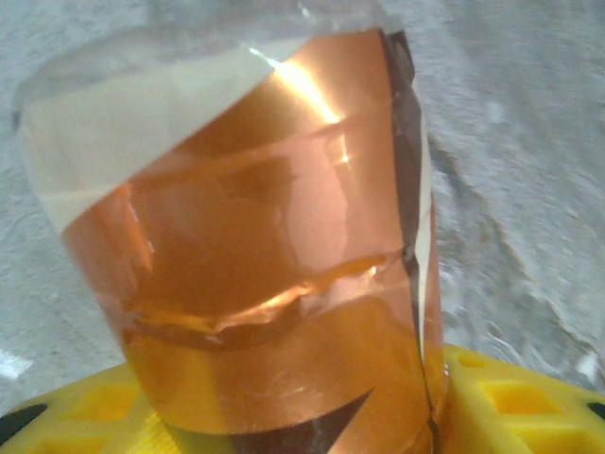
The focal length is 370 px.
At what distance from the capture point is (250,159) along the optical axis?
5.1 centimetres

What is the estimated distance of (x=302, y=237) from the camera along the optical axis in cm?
5.3

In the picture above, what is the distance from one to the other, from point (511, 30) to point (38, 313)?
0.776 ft

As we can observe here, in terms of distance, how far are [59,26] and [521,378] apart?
0.155 m

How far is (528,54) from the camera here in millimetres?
189

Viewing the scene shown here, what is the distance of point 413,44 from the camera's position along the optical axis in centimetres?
16.3

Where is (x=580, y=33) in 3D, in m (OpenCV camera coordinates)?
(0.151, -0.107, 0.203)

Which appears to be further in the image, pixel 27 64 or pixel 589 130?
pixel 589 130

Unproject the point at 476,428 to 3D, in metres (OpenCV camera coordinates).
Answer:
(0.028, 0.034, 0.061)

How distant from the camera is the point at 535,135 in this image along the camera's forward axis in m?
0.197

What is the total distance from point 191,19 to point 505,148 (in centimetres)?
15.8

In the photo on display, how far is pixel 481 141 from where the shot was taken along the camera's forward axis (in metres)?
0.183

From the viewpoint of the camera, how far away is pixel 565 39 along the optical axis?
0.651 feet

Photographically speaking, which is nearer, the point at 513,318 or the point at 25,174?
the point at 25,174

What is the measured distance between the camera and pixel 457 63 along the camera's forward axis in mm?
172

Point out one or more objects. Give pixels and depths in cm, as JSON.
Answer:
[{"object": "amber-labelled bottle", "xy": [274, 265], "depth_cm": 5.3}]

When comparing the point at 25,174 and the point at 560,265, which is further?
the point at 560,265

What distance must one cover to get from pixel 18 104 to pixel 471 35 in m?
0.185
